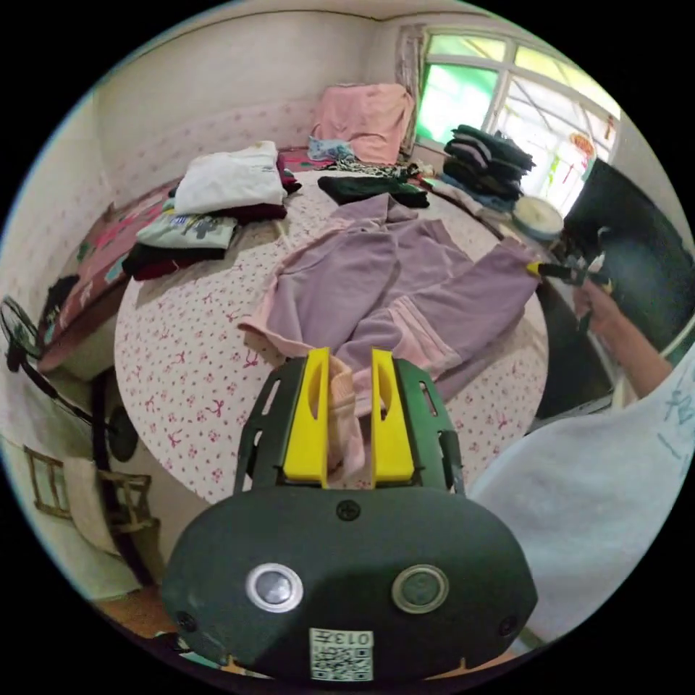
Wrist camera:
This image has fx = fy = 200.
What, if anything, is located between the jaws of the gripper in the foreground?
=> A pink part of a garment lies between the gripper's yellow jaws.
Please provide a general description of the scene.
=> The photo shows an indoor room in which a table with a floral-patterned covering holds a purple and pink garment and several piles of clothing. A dark gripper with yellow jaws occupies the foreground, and a person's hand holds a similar device on the right. A bright window and pale walls are visible in the background.
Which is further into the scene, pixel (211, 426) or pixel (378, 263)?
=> pixel (378, 263)
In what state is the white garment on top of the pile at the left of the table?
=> Folded and stacked
